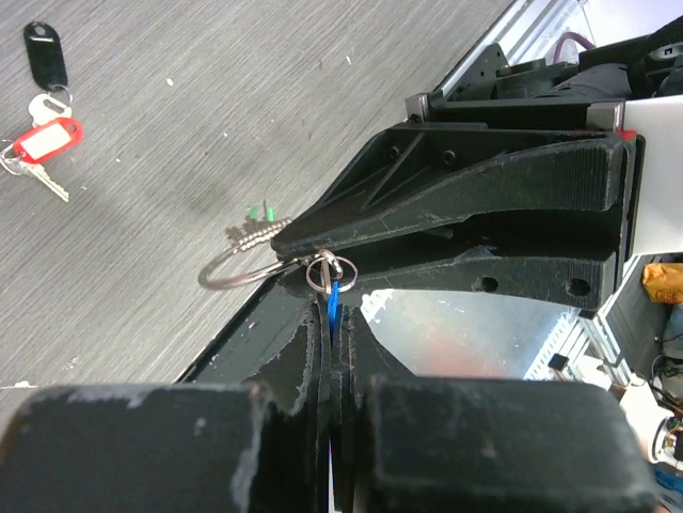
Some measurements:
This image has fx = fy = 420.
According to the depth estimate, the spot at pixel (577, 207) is 134 millimeters from the camera.
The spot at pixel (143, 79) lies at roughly 345 millimeters from the camera.
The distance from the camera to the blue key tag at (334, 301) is 134 millimeters.
